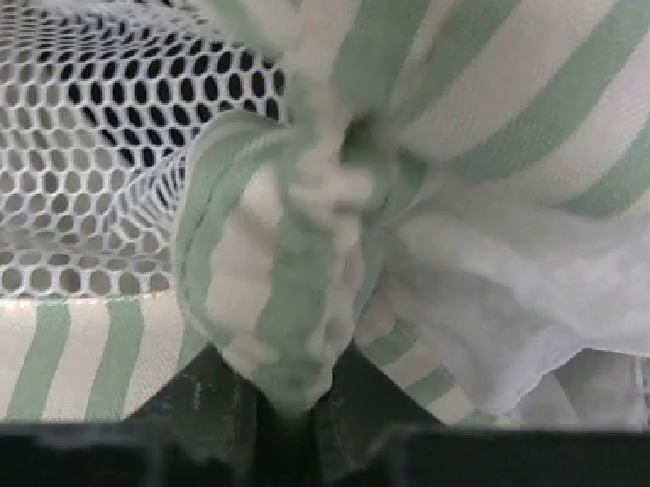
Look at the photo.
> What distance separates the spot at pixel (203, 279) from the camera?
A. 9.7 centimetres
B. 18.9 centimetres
A. 9.7 centimetres
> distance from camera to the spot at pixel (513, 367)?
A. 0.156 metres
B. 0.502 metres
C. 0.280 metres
A. 0.156 metres
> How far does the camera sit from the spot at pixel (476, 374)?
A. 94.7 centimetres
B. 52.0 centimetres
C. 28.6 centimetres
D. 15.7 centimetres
D. 15.7 centimetres
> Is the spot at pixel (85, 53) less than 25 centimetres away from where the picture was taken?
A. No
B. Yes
B. Yes
